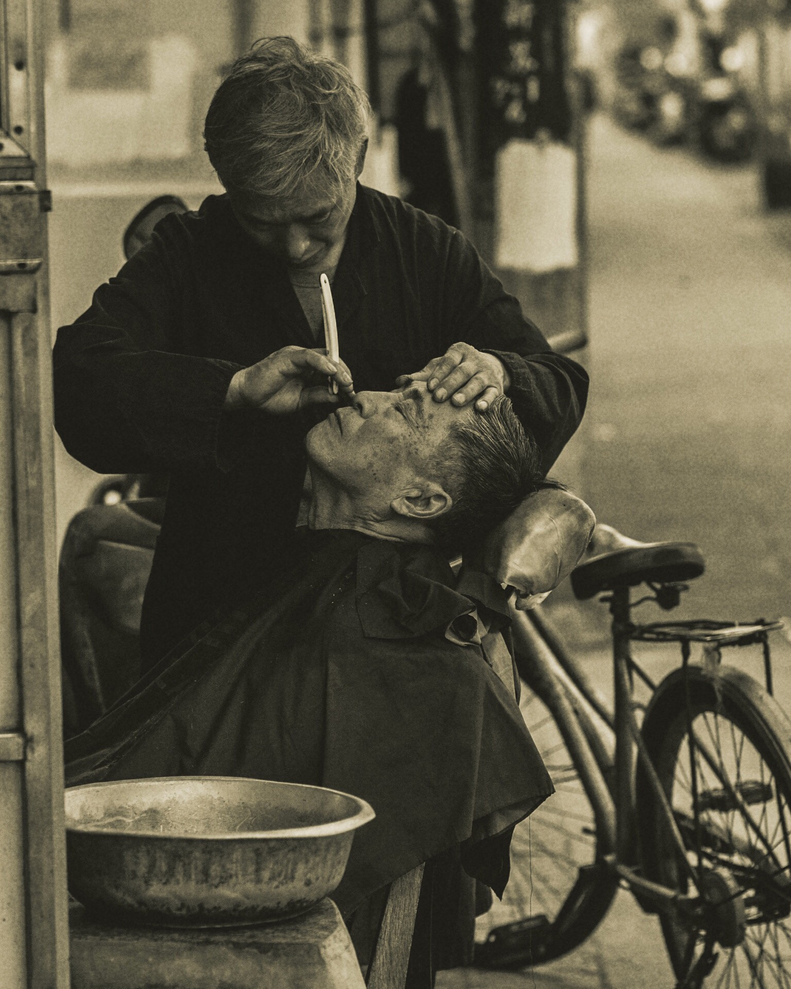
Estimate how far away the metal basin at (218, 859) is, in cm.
369.8
